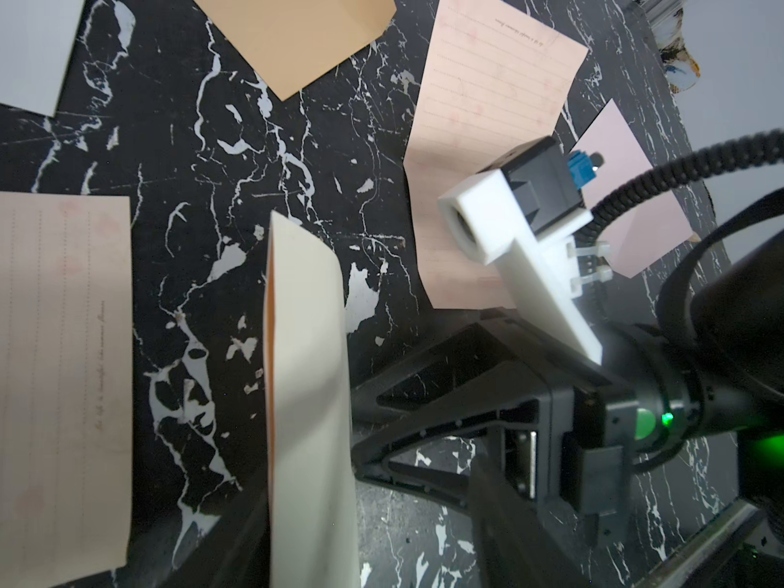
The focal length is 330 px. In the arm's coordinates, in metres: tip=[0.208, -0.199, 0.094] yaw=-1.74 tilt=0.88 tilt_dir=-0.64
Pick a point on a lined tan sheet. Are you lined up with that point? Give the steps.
Lined tan sheet: at (24, 260)
Going straight down, the gripper lands at: (298, 438)
Error right in the image ≈ -0.116 m
Error up in the image ≈ 0.067 m
Image right, in the arm's axes = (cos(yaw), sin(yaw)) = (cos(-1.74), sin(-1.74)) = (-0.168, -0.986)
Image up, in the arm's axes = (-sin(yaw), cos(yaw)) = (0.986, -0.168)
Move = error right × image right + error up × image up = -0.116 × (-0.168, -0.986) + 0.067 × (0.986, -0.168) = (0.086, 0.103) m
New position = tip + move = (0.208, -0.199) + (0.086, 0.103) = (0.294, -0.096) m
Distance to move = √(0.086² + 0.103²) = 0.134 m
Lined up (within 0.02 m)? 0.134 ≥ 0.02, so no
